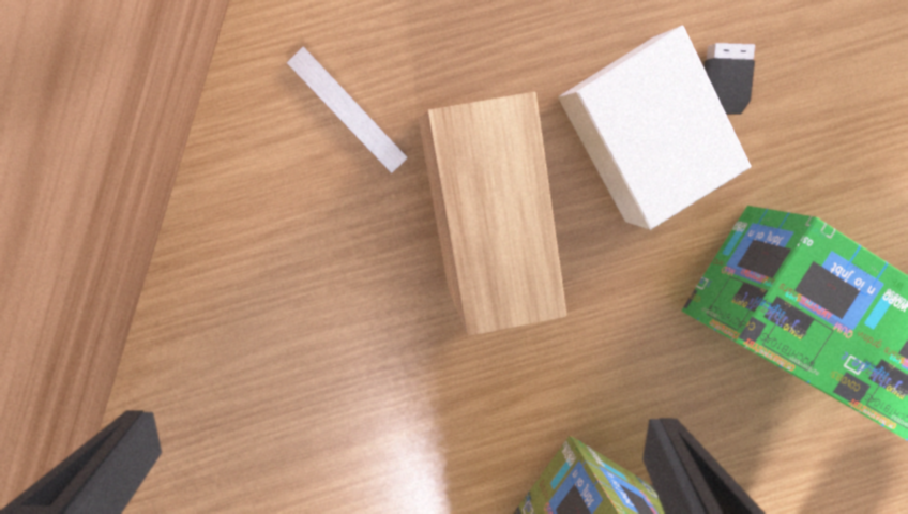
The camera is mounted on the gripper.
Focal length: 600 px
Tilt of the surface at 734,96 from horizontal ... 3°
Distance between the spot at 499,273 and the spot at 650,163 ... 3.6 inches
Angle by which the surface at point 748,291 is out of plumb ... 0°
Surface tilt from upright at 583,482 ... 0°
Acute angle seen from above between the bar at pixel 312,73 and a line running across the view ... 47°
